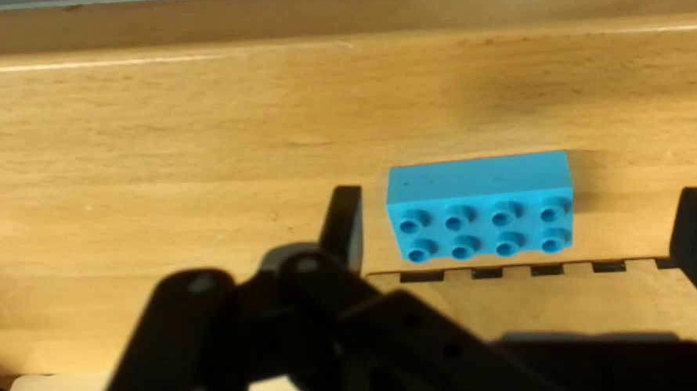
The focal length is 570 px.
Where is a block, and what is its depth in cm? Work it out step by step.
Pixel: (474, 207)
Edge pixels: (389, 217), (572, 200)
Span in the image = sqrt((572 - 389)**2 + (217 - 200)**2) = 184 px
Real span ~ 6.3 cm
Distance from the camera = focal length * real span / span in the image = 570 * 6.3 / 184 = 19.5 cm
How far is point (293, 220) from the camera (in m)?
0.23
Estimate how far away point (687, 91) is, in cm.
18.3
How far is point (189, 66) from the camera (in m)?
0.18
